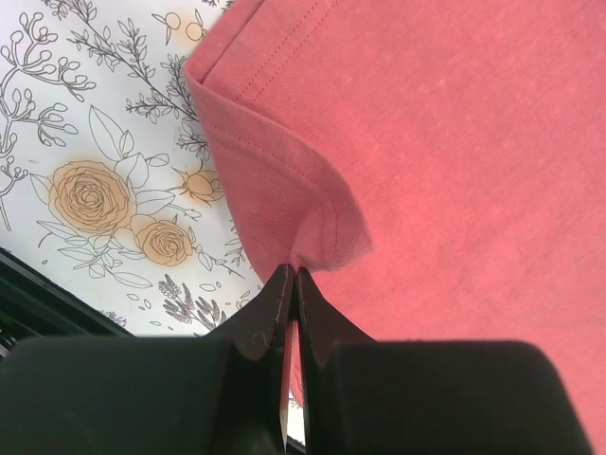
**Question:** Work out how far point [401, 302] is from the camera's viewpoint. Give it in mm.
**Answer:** 222mm

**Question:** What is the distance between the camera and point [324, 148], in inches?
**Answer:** 7.0in

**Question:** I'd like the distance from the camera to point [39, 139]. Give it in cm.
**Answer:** 16.7cm

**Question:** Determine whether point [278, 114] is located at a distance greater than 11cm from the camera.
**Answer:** yes

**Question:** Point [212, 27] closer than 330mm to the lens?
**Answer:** yes

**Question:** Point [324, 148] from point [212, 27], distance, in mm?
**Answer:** 70mm

